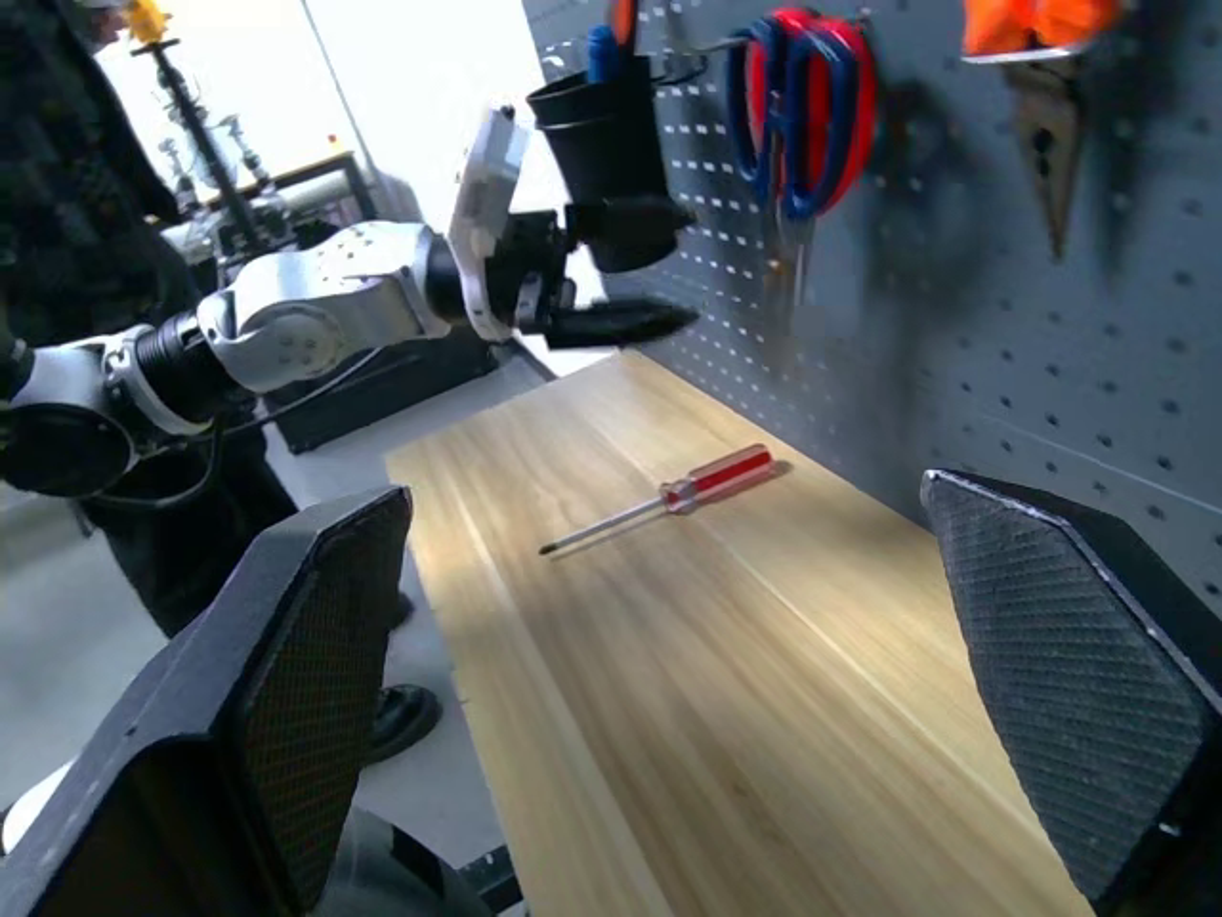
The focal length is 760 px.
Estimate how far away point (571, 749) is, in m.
0.385
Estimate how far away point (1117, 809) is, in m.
0.066
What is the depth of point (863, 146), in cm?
33.4
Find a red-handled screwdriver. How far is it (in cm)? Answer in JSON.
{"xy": [749, 467], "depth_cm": 55.6}
